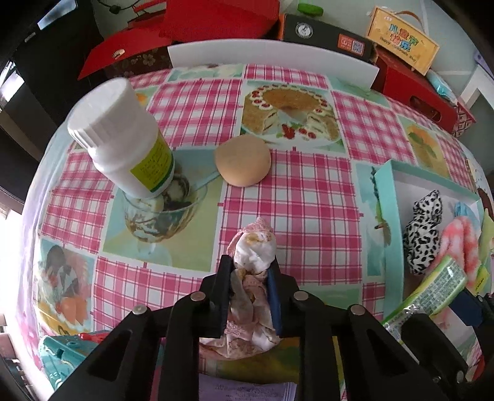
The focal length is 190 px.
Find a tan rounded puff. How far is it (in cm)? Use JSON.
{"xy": [243, 160], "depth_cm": 15.7}
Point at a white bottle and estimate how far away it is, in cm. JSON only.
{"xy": [123, 139], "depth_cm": 9.2}
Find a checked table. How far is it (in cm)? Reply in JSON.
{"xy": [309, 200], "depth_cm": 15.8}
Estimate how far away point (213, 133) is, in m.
0.18
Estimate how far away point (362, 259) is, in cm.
13.9
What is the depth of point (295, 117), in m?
0.19
